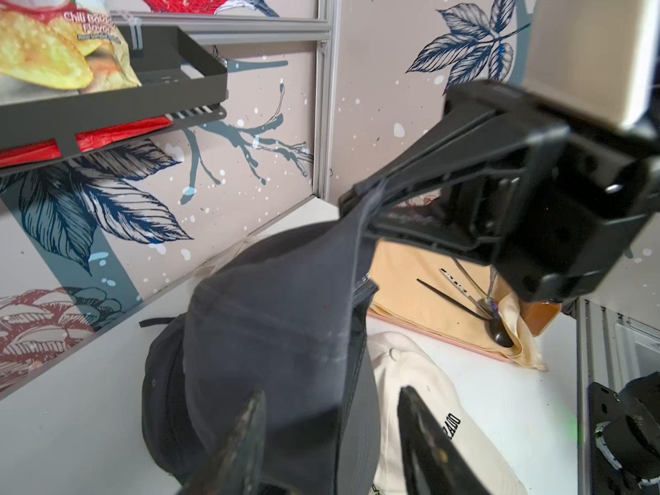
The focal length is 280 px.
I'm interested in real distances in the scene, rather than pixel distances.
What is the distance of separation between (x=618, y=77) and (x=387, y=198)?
8.6cm

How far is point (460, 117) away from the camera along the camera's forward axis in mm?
130

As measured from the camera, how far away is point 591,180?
0.340ft

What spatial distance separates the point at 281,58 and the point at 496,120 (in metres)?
0.665

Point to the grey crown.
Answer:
(277, 321)

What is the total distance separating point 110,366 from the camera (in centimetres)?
44.9

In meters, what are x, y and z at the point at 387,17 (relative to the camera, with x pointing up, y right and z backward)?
(0.468, 0.126, -0.597)

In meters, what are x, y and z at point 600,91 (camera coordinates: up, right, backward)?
(0.054, 0.100, -0.102)

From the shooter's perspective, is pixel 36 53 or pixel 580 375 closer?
pixel 36 53

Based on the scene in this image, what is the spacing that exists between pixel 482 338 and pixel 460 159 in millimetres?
520

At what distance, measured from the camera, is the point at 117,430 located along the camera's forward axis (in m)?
0.386

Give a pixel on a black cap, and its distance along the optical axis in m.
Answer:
(162,385), 0.325 m

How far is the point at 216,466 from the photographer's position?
0.065 metres

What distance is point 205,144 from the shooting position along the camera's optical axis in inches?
22.87

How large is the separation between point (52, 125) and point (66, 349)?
417mm

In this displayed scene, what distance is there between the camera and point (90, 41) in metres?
0.272

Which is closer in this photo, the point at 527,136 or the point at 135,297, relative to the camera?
the point at 527,136

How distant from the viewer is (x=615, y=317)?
0.604 m

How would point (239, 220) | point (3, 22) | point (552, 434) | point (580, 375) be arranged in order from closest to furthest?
point (3, 22) → point (552, 434) → point (580, 375) → point (239, 220)
